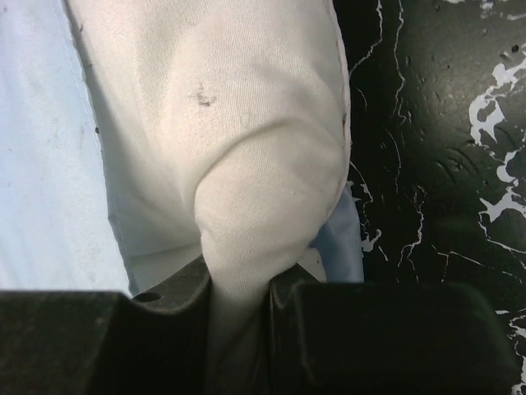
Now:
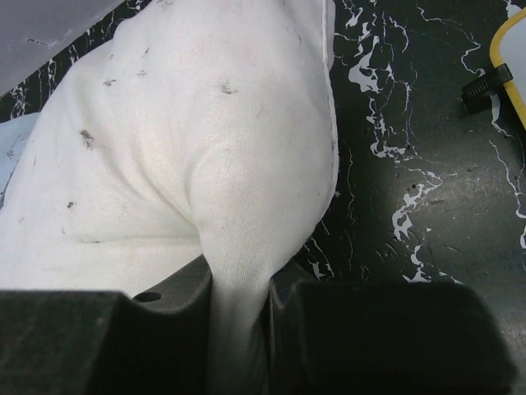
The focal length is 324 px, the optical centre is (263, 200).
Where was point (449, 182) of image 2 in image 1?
out of view
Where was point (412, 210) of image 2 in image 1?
[507, 92]
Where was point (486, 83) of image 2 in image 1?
out of view
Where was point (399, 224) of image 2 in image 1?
[481, 118]
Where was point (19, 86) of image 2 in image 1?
out of view
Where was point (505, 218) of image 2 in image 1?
out of view
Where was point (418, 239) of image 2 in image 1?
[513, 141]
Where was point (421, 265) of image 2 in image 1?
[514, 183]
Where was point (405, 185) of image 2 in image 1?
[499, 49]
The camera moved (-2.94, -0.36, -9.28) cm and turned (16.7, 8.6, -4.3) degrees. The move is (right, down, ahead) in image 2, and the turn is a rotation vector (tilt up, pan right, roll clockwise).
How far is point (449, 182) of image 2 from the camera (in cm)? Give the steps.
Same point in image 1: out of view, so can't triangulate
Depth ≈ 27.6 cm
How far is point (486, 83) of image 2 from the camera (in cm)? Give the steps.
Same point in image 1: out of view, so can't triangulate
Depth ≈ 23.7 cm
